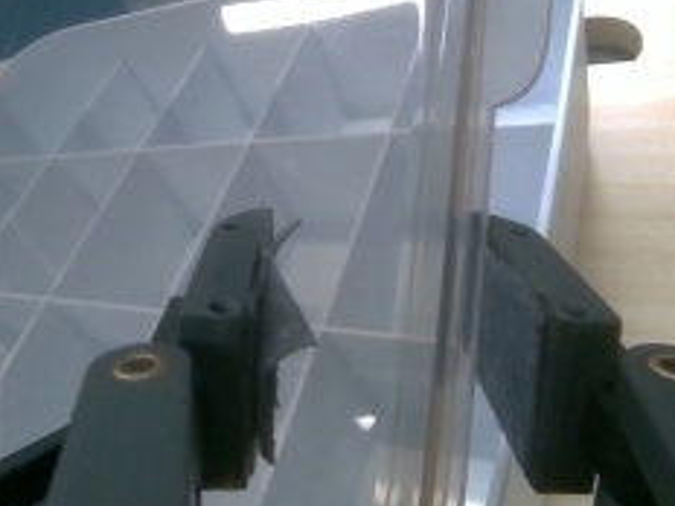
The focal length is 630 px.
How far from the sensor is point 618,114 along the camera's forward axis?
0.872 feet

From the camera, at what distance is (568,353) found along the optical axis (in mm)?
77

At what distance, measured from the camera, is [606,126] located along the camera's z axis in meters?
0.27

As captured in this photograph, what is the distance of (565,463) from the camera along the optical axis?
80 mm

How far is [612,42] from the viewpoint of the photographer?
0.30 metres

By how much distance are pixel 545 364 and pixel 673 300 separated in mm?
162

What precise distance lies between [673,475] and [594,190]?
20.9cm

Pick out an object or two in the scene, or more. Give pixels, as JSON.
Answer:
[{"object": "box wall", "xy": [568, 88]}]

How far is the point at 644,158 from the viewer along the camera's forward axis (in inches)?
9.83

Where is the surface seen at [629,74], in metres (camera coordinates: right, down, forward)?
(0.127, -0.078, 0.275)

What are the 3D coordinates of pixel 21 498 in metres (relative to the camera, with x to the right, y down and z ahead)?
(-0.033, 0.025, 0.065)

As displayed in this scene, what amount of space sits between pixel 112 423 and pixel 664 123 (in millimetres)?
255

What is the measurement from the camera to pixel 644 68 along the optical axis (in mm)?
274

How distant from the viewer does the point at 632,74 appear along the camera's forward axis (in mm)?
275
